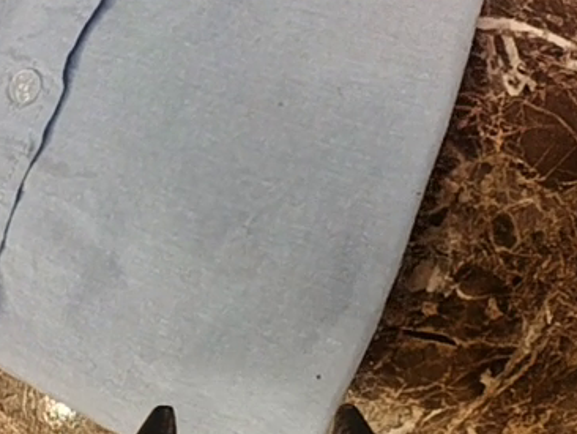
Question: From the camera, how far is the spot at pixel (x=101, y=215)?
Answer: Approx. 15.3 cm.

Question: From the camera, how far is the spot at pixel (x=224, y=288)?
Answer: Approx. 15.2 cm.

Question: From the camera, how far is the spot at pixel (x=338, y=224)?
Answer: Approx. 14.9 cm.

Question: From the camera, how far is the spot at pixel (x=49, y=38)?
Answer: Approx. 15.3 cm.

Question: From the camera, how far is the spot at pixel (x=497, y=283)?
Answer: Approx. 16.2 cm.

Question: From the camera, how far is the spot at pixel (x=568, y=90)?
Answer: Approx. 15.9 cm.

